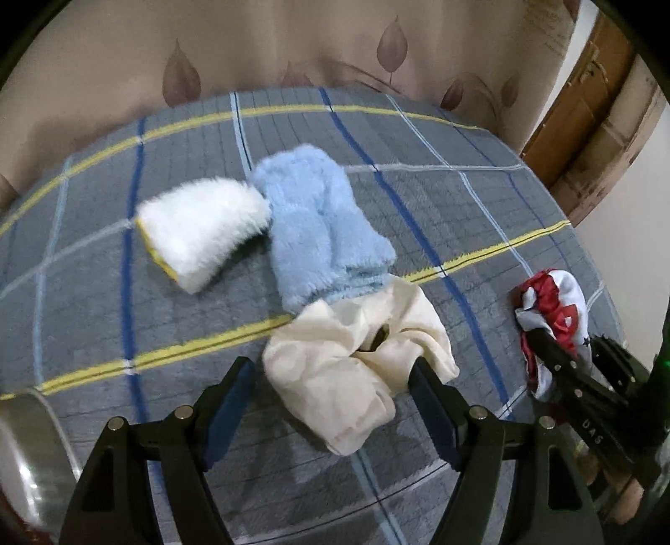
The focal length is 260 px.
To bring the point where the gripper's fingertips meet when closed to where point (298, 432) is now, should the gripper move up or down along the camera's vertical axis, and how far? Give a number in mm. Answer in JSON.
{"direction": "down", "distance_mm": 35}

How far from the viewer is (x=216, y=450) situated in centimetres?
6.5

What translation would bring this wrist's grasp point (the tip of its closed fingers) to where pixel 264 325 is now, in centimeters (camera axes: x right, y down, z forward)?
(-3.5, -1.5, 0.2)

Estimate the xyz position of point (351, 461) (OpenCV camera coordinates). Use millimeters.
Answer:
(10, 86, 107)

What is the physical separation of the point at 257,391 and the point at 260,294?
53mm

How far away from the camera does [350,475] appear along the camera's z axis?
0.338ft

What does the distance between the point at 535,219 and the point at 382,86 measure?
0.275 metres

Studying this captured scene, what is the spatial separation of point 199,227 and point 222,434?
8.6 centimetres

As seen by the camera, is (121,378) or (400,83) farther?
(400,83)

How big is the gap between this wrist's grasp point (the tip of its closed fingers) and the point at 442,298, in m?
0.084

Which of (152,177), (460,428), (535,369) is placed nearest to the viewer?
(460,428)

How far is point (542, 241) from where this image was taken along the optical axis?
0.712 ft

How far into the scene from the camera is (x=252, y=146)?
195mm

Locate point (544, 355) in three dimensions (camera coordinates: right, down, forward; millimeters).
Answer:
(156, 48, 134)

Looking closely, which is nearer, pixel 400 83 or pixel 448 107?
pixel 400 83

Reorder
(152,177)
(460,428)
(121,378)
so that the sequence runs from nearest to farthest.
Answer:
(460,428) → (121,378) → (152,177)

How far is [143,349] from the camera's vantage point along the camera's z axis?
112 millimetres

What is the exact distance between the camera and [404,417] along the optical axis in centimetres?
12.0

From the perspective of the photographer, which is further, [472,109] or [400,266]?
[472,109]

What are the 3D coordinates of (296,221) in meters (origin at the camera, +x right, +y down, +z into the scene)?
(-0.018, -0.034, 0.128)

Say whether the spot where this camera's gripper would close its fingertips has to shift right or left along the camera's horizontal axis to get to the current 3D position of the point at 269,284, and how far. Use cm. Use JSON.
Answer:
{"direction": "left", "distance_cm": 3.4}

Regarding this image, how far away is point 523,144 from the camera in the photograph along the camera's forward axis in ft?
1.077

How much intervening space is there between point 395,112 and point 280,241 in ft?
0.889

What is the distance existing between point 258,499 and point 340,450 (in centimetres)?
5.4

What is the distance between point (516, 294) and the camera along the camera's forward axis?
0.173 meters

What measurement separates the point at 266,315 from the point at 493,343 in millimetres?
149

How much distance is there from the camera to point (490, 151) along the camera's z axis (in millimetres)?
291
